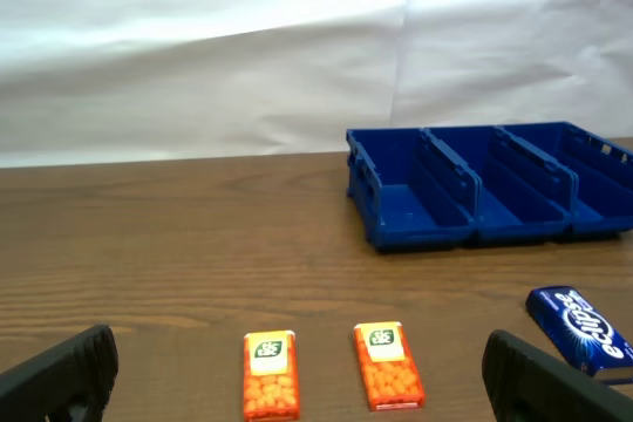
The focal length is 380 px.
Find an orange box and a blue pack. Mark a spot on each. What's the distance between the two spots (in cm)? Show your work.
Orange box: pixel (395, 388), depth ≈ 25.5 cm
Blue pack: pixel (593, 346), depth ≈ 26.7 cm
Gap in the image plane ≈ 14.6 cm
Depth gap = 26.7 − 25.5 = 1.2 cm
Total distance = √(gap in the image plane² + depth gap²) = √(14.6² + 1.2²) = 14.6 cm
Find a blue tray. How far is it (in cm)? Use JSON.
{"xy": [512, 182], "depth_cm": 45.1}
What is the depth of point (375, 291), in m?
0.350
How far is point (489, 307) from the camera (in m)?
0.331
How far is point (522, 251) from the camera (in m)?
0.396
